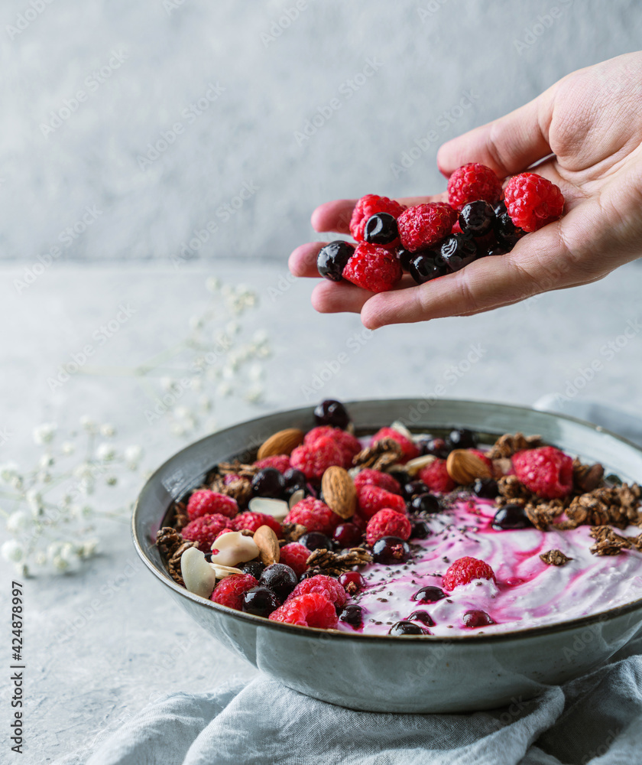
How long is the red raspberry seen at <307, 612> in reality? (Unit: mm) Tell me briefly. Maybe 21 mm.
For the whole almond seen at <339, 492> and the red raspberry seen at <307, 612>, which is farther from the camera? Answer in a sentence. It would be the whole almond.
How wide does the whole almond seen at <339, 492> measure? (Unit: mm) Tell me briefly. Approximately 13 mm.
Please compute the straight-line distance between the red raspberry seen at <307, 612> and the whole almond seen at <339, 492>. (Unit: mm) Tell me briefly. roughly 80 mm
